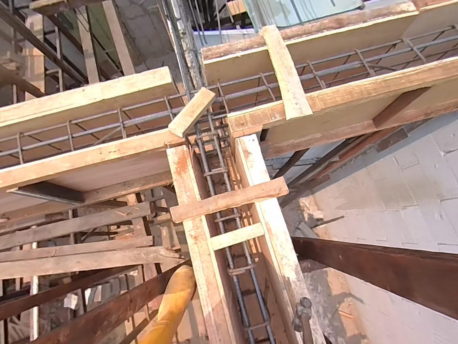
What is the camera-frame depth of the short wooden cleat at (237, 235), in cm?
64.0
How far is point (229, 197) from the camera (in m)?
0.653
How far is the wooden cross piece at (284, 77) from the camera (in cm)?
76.2
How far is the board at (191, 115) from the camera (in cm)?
74.3
